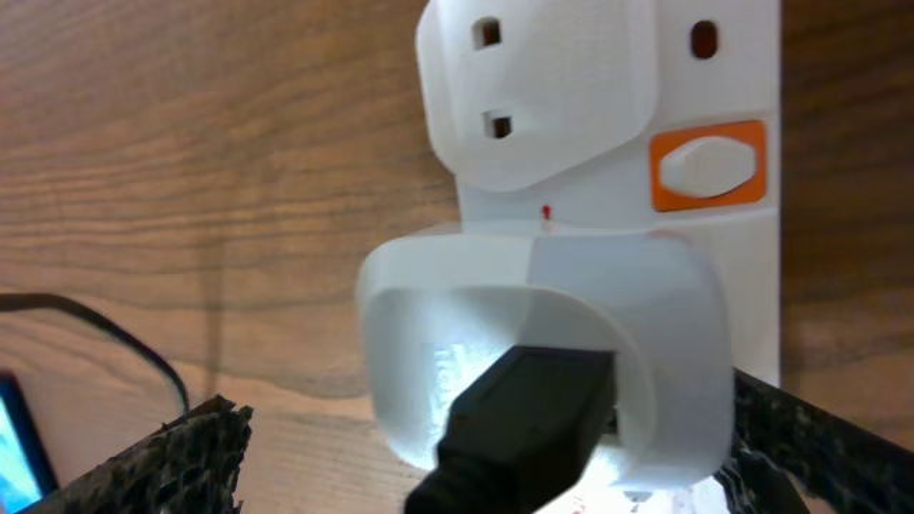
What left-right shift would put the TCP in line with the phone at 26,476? Left 28 cm.
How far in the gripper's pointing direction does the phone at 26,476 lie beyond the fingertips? About 14 cm.
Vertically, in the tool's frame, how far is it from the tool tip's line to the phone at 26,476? Down 18 cm.
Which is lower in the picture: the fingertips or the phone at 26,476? The phone at 26,476.
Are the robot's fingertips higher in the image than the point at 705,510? Yes.
